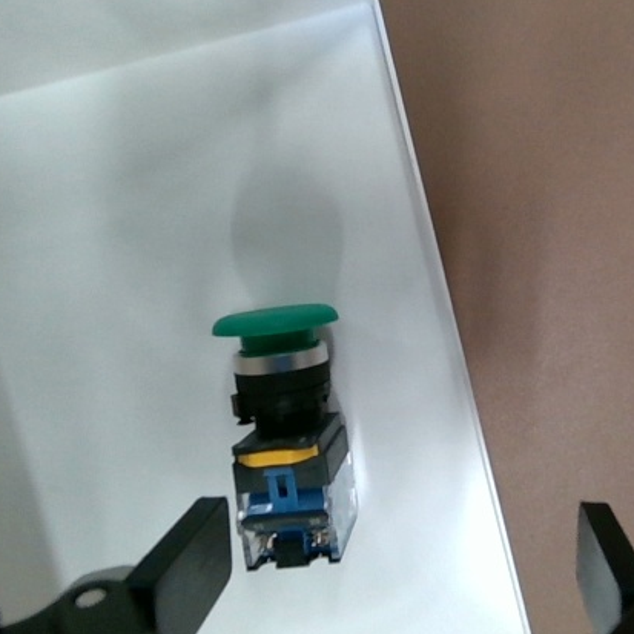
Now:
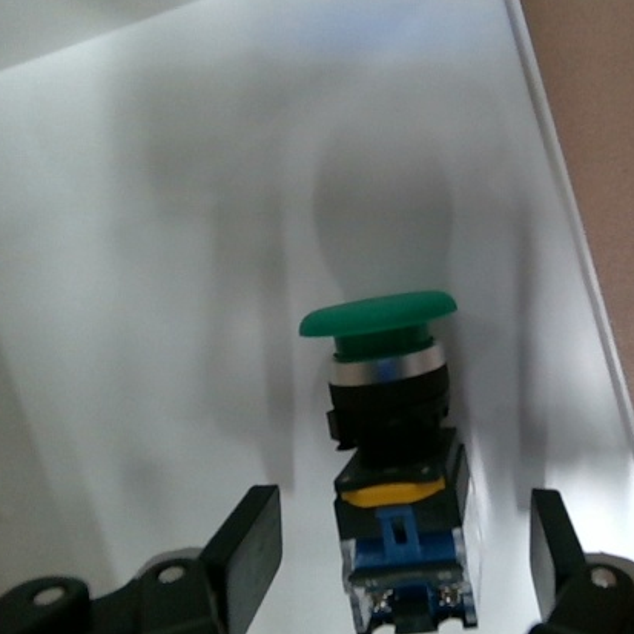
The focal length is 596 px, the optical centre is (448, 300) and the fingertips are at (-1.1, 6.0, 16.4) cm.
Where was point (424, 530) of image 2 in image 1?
[301, 486]
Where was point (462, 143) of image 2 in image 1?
[349, 184]
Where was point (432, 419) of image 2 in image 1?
[313, 403]
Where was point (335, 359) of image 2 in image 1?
[240, 355]
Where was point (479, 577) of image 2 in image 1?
[350, 527]
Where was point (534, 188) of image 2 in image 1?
[403, 223]
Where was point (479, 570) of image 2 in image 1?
[351, 521]
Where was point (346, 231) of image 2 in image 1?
[257, 248]
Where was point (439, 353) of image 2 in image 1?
[323, 352]
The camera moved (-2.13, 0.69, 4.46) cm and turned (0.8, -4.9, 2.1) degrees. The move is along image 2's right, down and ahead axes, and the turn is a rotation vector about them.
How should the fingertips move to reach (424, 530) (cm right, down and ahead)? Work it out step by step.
Same point in image 1: (301, 486)
Lens distortion: small
Without the rotation = (301, 486) rotated by (-0.8, 4.9, -2.1) degrees = (360, 496)
Parallax in x = 360 - 424 = -64 px
Pixels from centre = 360 - 448 = -88 px
Depth = (focal length * move right - pixels from centre * move ahead) / parallax = (596 * (-2.13) - (-88) * 4.46) / (-64) = (-1269.48 - (-392.48)) / (-64) = -877 / (-64) = 13.7 cm
Right of the camera = (x - centre x) * depth / focal length = (424 - 448) * 13.7 / 596 = -0.6 cm
Down from the camera = (y - centre y) * depth / focal length = (530 - 300) * 13.7 / 596 = 5.3 cm
Offset = (right, down, depth) - fingertips = (-0.6, 5.3, 13.7) - (-1.1, 6.0, 16.4) = (0.5, -0.7, -2.7) cm
Between the fingers? maybe
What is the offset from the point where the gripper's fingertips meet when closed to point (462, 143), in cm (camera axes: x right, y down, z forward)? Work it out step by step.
Same point in image 1: (349, 184)
Lens distortion: small
Without the rotation = (349, 184) rotated by (-0.8, 4.9, -2.1) degrees = (397, 197)
Parallax in x = 397 - 462 = -65 px
Pixels from centre = 397 - 448 = -51 px
Depth = (focal length * move right - pixels from centre * move ahead) / parallax = (596 * (-2.13) - (-51) * 4.46) / (-65) = (-1269.48 - (-227.46)) / (-65) = -1042.02 / (-65) = 16.0 cm
Right of the camera = (x - centre x) * depth / focal length = (462 - 448) * 16.0 / 596 = 0.4 cm
Down from the camera = (y - centre y) * depth / focal length = (143 - 300) * 16.0 / 596 = -4.2 cm
Offset = (right, down, depth) - fingertips = (0.4, -4.2, 16.0) - (-1.1, 6.0, 16.4) = (1.5, -10.2, -0.4) cm
Between the fingers? no
